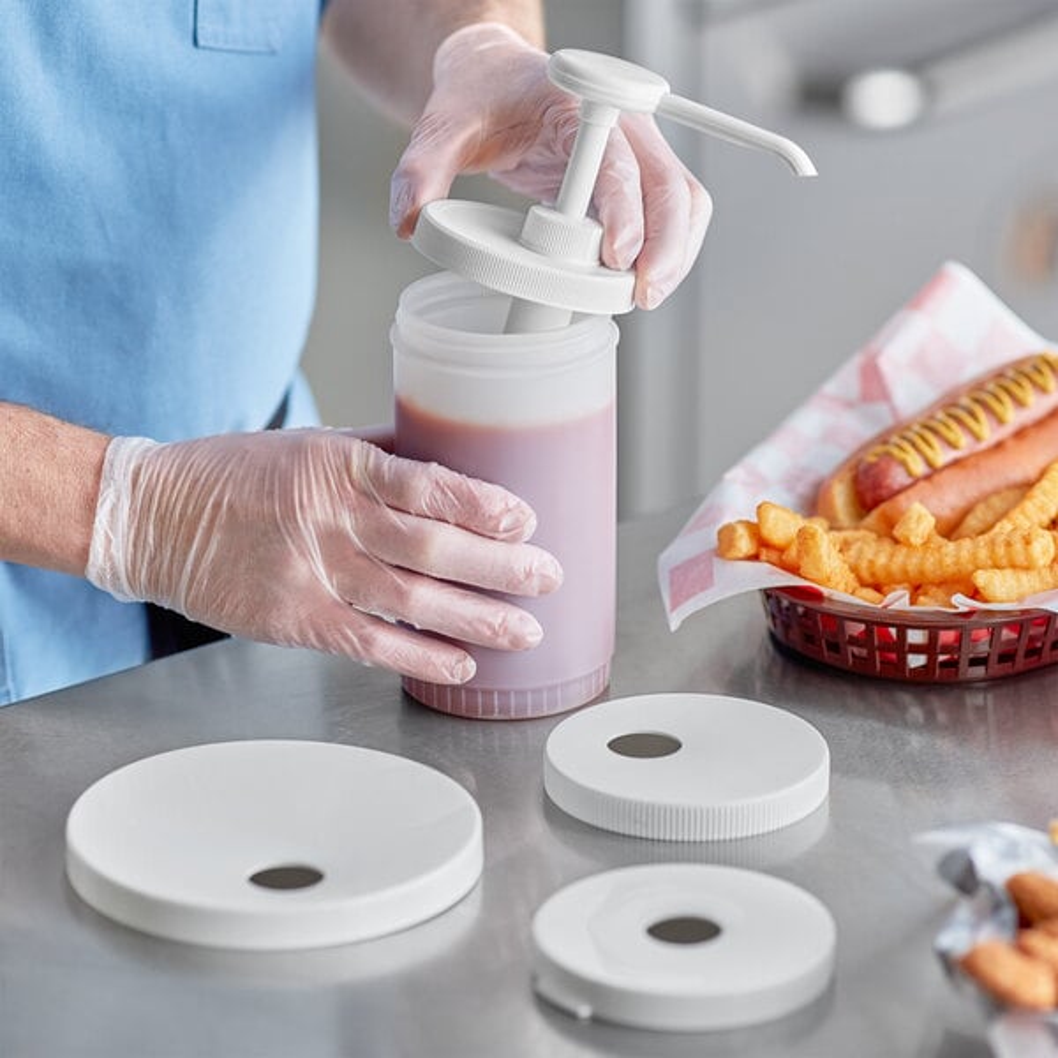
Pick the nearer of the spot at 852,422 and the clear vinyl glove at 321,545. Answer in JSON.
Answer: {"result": "clear vinyl glove at 321,545"}
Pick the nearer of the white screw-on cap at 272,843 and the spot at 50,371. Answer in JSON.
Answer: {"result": "white screw-on cap at 272,843"}
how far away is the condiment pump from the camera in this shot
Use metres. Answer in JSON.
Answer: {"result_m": 1.19}
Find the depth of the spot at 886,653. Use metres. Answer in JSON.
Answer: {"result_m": 1.27}
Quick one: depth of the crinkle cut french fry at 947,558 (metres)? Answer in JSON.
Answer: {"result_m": 1.25}
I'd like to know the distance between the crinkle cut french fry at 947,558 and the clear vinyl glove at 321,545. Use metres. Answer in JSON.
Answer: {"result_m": 0.26}
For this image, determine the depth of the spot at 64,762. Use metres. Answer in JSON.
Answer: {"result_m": 1.22}
